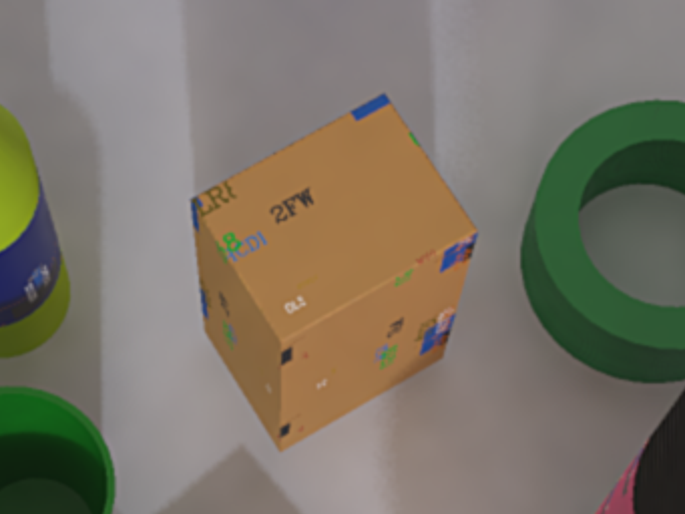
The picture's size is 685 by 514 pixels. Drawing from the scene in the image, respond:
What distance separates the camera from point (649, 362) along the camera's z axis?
0.784 m

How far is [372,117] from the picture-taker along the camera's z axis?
27.06 inches

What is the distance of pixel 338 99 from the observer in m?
0.855

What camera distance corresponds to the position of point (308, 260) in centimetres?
66.6

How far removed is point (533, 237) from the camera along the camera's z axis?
79.0 cm

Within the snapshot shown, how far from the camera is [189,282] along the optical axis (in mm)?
820
